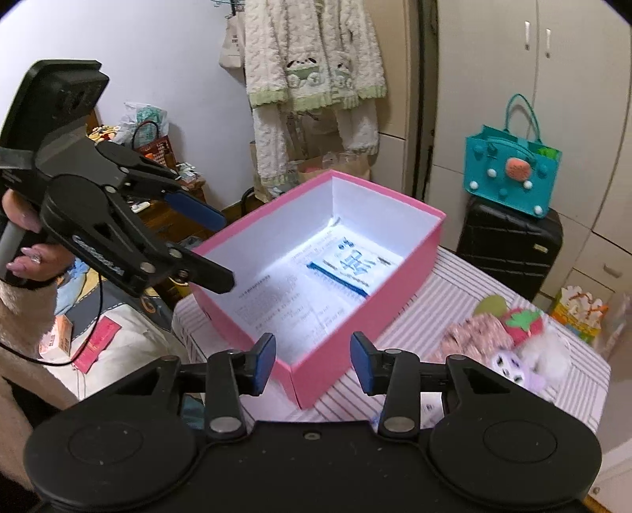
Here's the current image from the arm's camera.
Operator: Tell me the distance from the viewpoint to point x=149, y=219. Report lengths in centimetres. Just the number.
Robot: 98.8
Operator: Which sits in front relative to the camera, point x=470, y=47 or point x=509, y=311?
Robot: point x=509, y=311
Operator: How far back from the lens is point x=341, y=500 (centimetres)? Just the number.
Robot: 3.9
